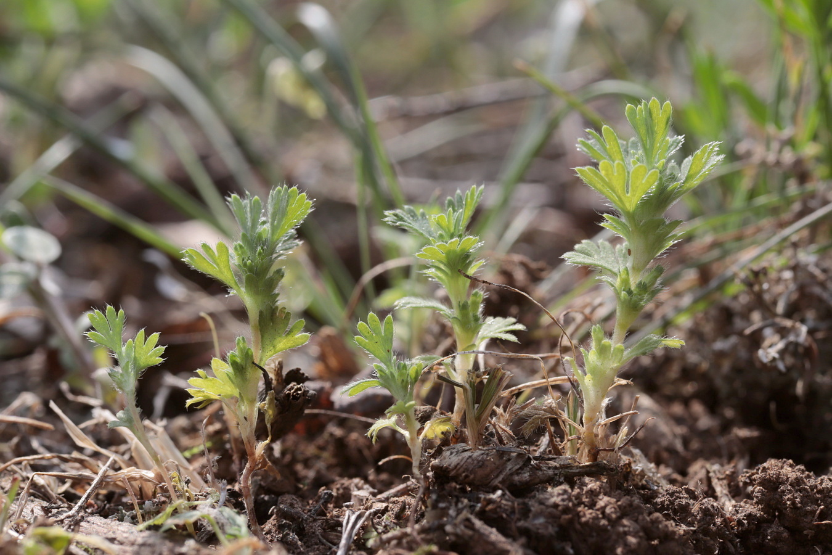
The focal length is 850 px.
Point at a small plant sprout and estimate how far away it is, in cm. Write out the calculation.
Position in the image: (639, 248)
Edge pixels: (589, 460), (656, 100)
Apparent size = sqrt((656 - 589)^2 + (460 - 100)^2) = 366 px
Actual size: about 4.9 cm
Distance = focal length * actual size / apparent size = 850 * 4.9 / 366 = 11.4 cm
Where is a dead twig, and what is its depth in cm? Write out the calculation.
Position in the image: (87, 494)
Edge pixels: (64, 526), (114, 457)
Apparent size = sqrt((114 - 64)^2 + (526 - 457)^2) = 85 px
Actual size: about 1.2 cm
Distance = focal length * actual size / apparent size = 850 * 1.2 / 85 = 12.0 cm
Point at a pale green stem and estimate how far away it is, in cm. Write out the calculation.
Position in the image: (251, 467)
Edge pixels: (247, 404), (257, 536)
Apparent size = sqrt((257 - 247)^2 + (536 - 404)^2) = 132 px
Actual size: about 1.9 cm
Distance = focal length * actual size / apparent size = 850 * 1.9 / 132 = 12.2 cm
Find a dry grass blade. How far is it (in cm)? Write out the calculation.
Position in the image: (537, 304)
Edge pixels: (459, 271), (577, 350)
Apparent size = sqrt((577 - 459)^2 + (350 - 271)^2) = 142 px
Actual size: about 2.1 cm
Distance = focal length * actual size / apparent size = 850 * 2.1 / 142 = 12.6 cm
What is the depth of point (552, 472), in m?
0.118
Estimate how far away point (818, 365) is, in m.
0.157
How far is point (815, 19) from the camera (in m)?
0.167
